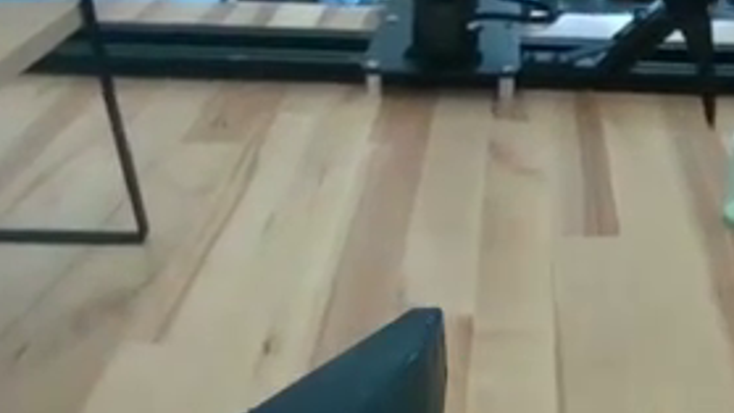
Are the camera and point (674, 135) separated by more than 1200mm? No
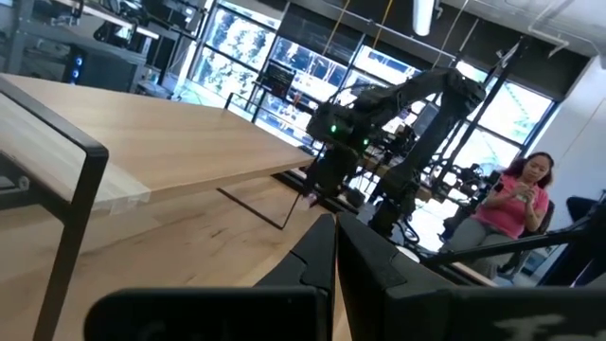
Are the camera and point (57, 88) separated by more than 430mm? No
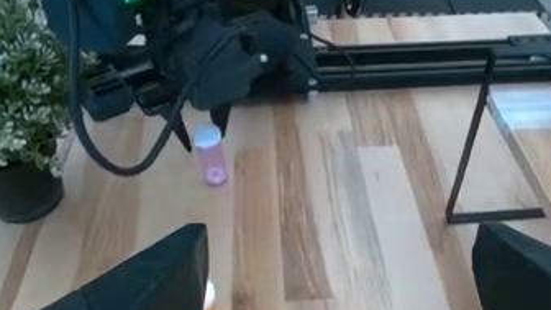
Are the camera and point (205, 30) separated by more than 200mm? Yes
